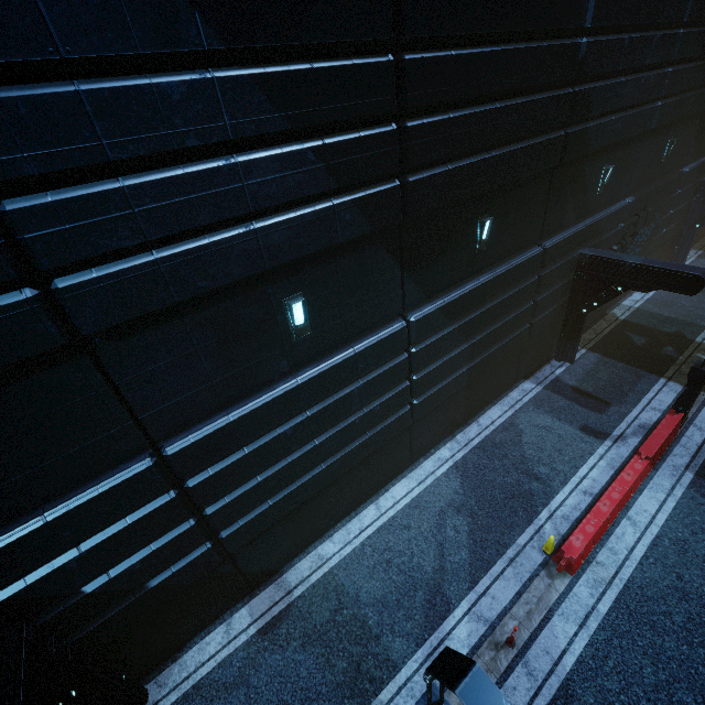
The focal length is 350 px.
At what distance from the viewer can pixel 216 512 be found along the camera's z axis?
24.1ft

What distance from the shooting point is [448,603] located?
880 centimetres

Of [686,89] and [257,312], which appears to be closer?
[257,312]

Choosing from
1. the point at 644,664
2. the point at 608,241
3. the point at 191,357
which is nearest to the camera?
the point at 191,357

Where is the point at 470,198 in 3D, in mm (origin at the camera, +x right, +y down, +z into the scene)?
(2869, -3722, 8539)

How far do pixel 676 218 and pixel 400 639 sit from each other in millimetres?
23280

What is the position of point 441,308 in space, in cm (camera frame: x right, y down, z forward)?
(232, -114, 923)

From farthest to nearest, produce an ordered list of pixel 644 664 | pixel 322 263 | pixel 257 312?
pixel 644 664, pixel 322 263, pixel 257 312

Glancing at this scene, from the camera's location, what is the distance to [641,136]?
12.7 metres

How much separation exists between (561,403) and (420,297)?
859 centimetres

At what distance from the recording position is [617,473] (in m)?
11.0

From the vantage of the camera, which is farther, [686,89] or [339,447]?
[686,89]

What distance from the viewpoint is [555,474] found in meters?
11.2

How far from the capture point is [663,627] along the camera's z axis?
790 cm

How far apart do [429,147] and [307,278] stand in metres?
3.51

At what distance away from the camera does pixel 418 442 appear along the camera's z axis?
38.6 feet

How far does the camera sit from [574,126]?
971 centimetres

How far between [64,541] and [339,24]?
893 centimetres

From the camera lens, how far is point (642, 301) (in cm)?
1859

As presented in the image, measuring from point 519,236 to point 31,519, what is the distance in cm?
1259

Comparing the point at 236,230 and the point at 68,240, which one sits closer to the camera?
the point at 68,240

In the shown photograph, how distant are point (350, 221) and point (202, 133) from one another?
2.75 meters

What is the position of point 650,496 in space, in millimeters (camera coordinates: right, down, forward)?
(8704, 4199, 10297)
